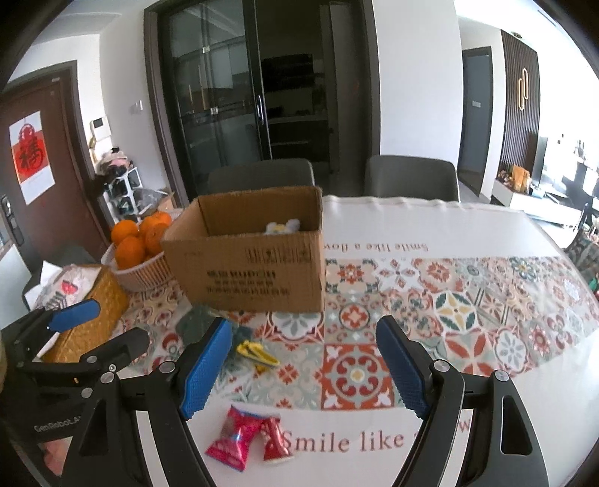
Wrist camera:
### How far is the spot at pixel (479,211) away from the patterned table runner located at (449,311)?
A straight line from the spot at pixel (479,211) to the patterned table runner located at (449,311) would be 0.48 m long.

### Estimate the true distance between the spot at pixel (198,166) and the spot at pixel (163,148).
The distance of the spot at pixel (198,166) from the spot at pixel (163,148) is about 0.34 m.

### How much farther from the viewer is the spot at pixel (194,197) than the patterned table runner located at (449,311)?
The depth of the spot at pixel (194,197) exceeds that of the patterned table runner located at (449,311) by 1.40 m.

### the spot at pixel (221,108) further than 0.6 m from cam
Yes

### Estimate the distance that separates the spot at pixel (194,197) and the spot at pixel (228,367).
The estimated distance from the spot at pixel (228,367) to the spot at pixel (194,197) is 1.77 m.

### Find the real distance, not the image one, between the spot at pixel (221,108) and the spot at pixel (231,112).
A straight line from the spot at pixel (221,108) to the spot at pixel (231,112) would be 0.08 m long.

